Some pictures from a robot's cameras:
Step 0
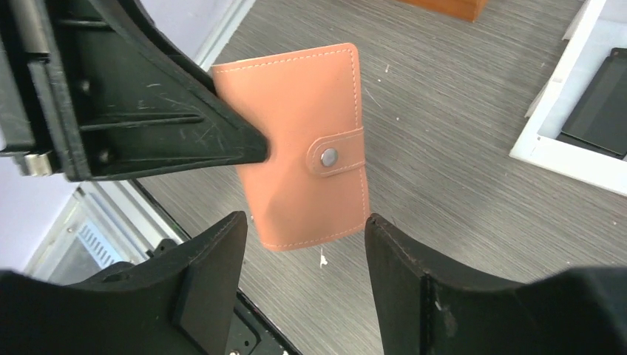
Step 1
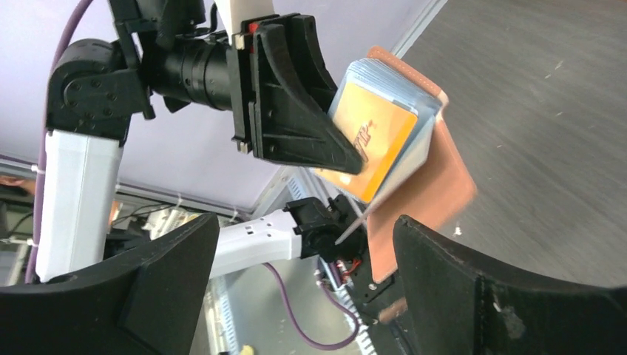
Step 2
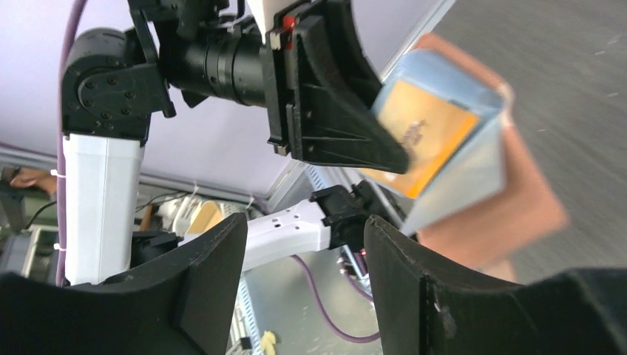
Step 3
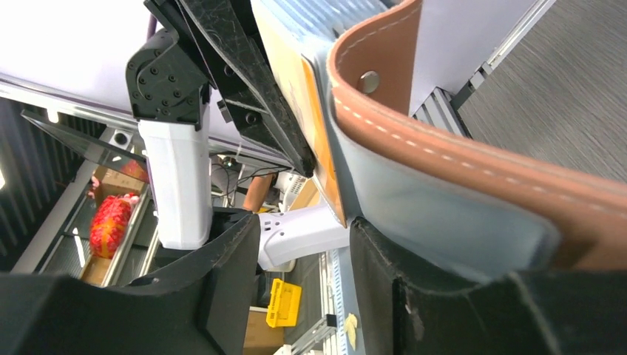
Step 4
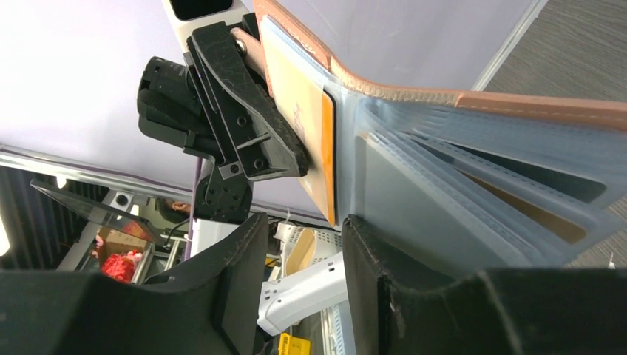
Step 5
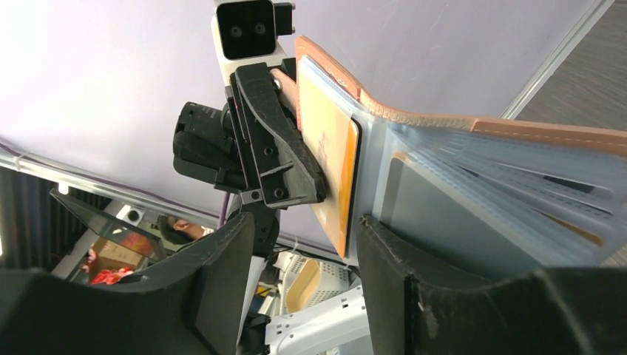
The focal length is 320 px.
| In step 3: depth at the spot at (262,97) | 14.4 centimetres |
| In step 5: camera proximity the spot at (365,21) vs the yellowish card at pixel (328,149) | the yellowish card at pixel (328,149) |
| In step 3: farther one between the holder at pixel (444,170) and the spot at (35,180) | the spot at (35,180) |
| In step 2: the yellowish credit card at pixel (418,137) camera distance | 20.8 centimetres |
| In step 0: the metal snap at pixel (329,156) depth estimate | 16.5 centimetres |
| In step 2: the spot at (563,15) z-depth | 40.4 centimetres |
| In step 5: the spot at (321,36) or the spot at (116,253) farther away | the spot at (116,253) |
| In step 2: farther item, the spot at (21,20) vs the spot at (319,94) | the spot at (21,20) |
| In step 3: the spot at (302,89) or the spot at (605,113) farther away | the spot at (605,113) |
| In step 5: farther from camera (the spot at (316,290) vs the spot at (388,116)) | the spot at (316,290) |
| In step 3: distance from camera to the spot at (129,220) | 358.6 centimetres |
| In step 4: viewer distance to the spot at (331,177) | 13.5 centimetres |
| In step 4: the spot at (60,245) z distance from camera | 372.3 centimetres |
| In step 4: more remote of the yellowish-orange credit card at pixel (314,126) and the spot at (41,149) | the spot at (41,149) |
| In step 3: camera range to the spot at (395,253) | 9.5 centimetres |
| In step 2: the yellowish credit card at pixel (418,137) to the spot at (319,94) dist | 7.0 centimetres |
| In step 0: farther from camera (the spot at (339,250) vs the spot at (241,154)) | the spot at (339,250) |
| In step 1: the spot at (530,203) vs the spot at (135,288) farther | the spot at (530,203) |
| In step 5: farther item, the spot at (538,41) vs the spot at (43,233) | the spot at (43,233) |
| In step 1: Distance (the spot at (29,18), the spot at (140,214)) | 40.8 centimetres |
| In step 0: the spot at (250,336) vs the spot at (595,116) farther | the spot at (250,336) |
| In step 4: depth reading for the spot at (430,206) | 9.4 centimetres |
